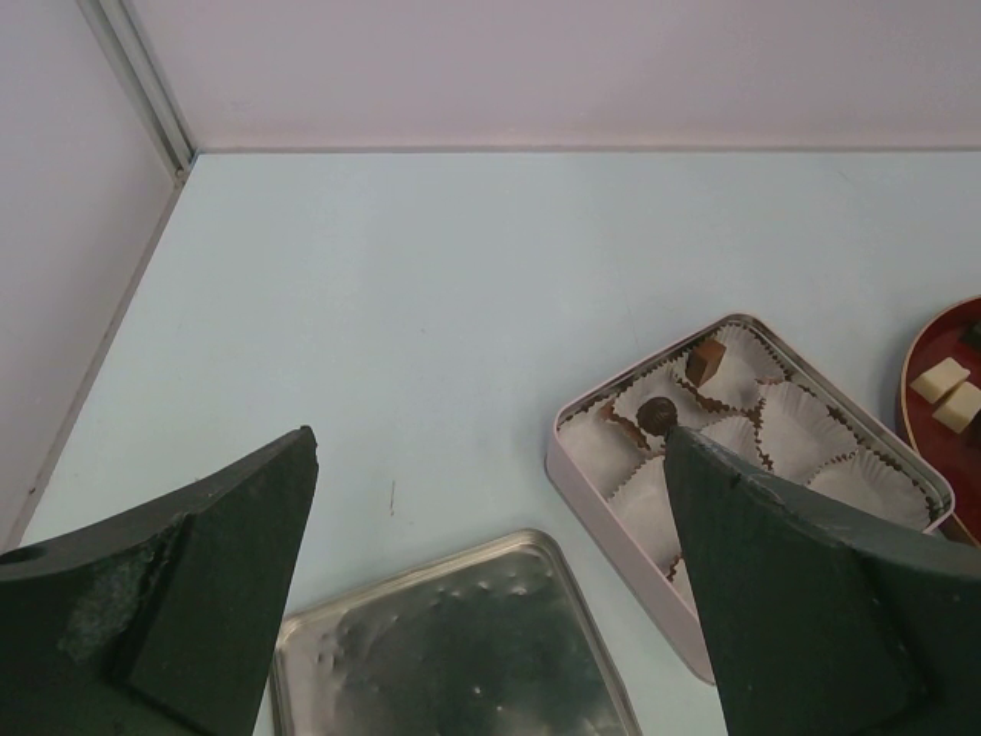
If one arm comes in from the left edge of the photo and another from the right, which arm is nearer to the chocolate located at column 659, row 413, right or left?
right
Suppose the chocolate located at column 659, row 413 gets nudged to the left in the picture; would it end up more centred?
yes
If this image were displayed mirrored, would the part of the red plate located at column 948, row 451 show up on the left or right half?
left
